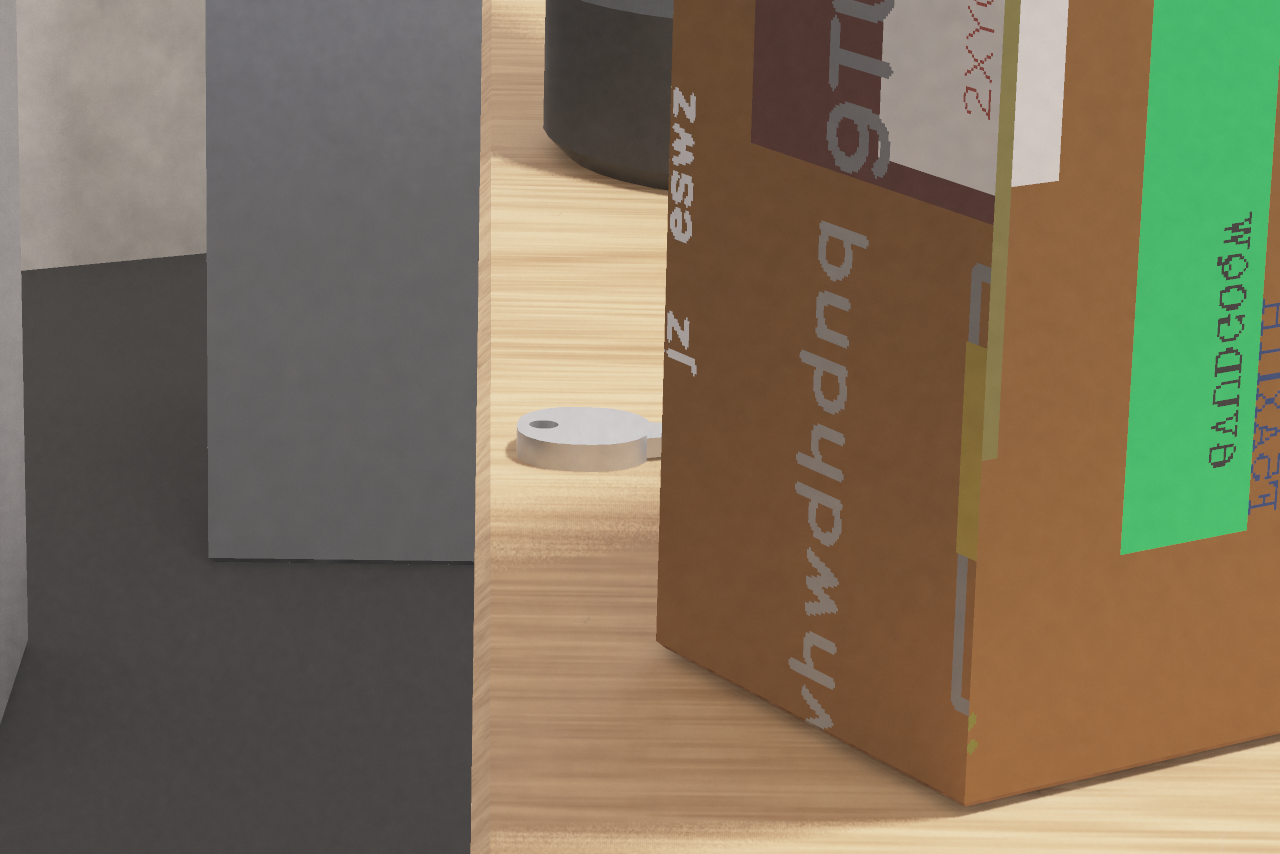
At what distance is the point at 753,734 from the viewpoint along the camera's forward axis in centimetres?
45.4

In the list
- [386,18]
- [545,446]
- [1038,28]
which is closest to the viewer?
[1038,28]

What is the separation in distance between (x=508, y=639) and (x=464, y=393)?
219.6 cm

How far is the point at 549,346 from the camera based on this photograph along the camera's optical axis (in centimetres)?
60.8

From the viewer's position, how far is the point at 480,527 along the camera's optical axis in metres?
0.527

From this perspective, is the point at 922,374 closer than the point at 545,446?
Yes

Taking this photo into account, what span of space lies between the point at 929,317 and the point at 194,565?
2299 mm

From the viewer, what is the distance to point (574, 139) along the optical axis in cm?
71.6

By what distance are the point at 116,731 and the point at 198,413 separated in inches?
26.22

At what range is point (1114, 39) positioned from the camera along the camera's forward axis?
1.366ft

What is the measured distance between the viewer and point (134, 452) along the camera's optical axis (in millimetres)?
2940

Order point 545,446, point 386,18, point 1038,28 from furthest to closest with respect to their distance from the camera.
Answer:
point 386,18, point 545,446, point 1038,28

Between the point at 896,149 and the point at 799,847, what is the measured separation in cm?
7.3

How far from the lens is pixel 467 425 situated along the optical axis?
2682mm

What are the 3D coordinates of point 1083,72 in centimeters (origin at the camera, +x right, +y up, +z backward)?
(4.5, 3.6, -41.5)

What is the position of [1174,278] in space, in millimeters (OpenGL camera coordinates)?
(56, 16, -429)

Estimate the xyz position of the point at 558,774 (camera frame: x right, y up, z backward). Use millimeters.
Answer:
(-9, -37, -440)

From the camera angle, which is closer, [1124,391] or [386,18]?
[1124,391]

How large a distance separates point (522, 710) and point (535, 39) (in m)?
0.391

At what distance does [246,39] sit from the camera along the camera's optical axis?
2.604m

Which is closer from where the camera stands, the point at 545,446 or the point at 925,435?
the point at 925,435

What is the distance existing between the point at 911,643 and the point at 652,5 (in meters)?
0.280

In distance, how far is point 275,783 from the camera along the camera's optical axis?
232.8cm
